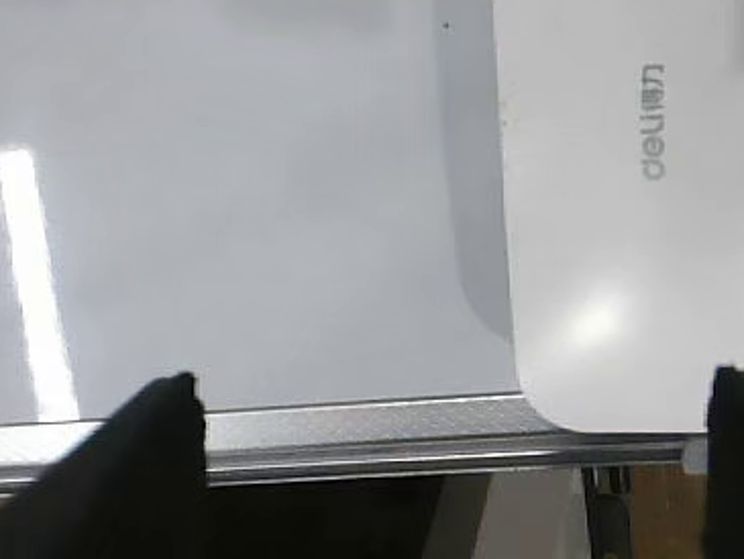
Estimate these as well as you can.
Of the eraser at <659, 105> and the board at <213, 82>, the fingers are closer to the eraser.
